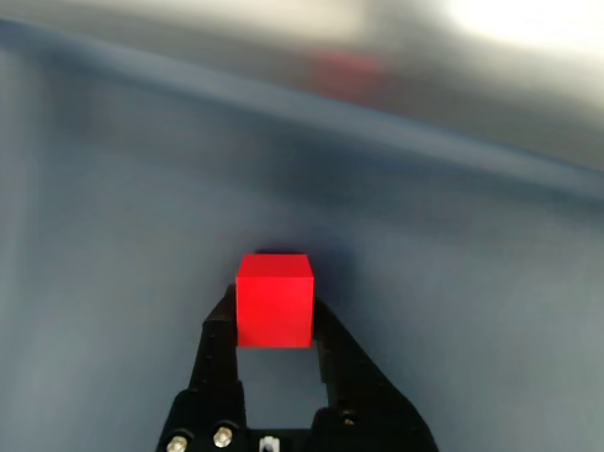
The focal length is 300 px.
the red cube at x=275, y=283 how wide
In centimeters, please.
About 2.9 cm, judging by the image.
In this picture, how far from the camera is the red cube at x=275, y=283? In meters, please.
The red cube at x=275, y=283 sits about 0.114 m away.
